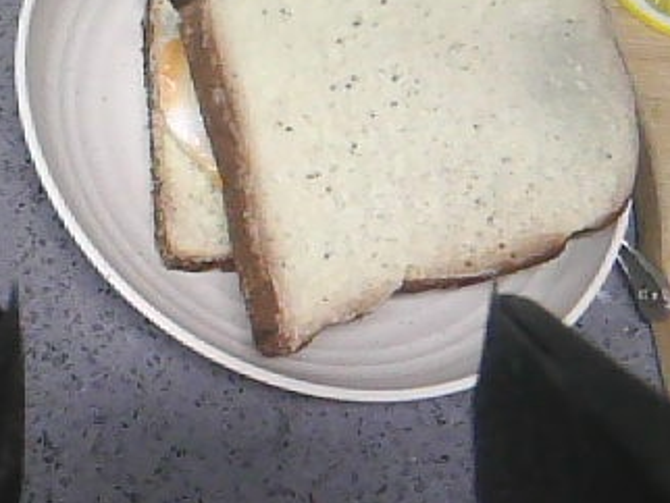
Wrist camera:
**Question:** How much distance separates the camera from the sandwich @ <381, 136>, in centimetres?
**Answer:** 30 centimetres

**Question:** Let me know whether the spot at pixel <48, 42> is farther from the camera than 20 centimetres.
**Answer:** Yes

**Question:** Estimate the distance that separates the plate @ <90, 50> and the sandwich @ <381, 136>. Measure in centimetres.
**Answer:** 10 centimetres

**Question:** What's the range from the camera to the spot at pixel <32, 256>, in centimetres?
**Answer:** 29 centimetres

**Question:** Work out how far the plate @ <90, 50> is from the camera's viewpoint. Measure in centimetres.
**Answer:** 32 centimetres

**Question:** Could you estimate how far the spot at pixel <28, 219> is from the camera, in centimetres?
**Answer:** 30 centimetres

